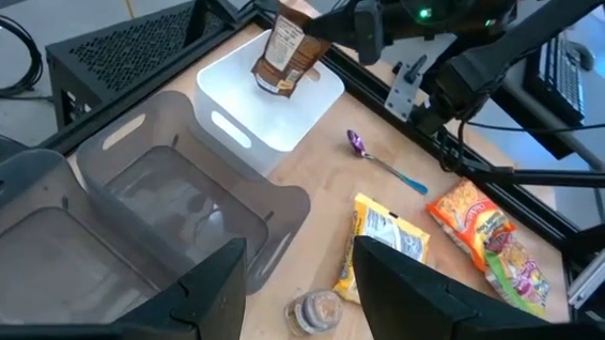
fingertip advance needed to reach the brown food packet: 36.8 centimeters.
fingertip advance needed to reach the white bin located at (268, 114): 41.4 centimeters.
the brown food packet vertical offset from gripper line, end-effector frame: 7.0 centimeters up.
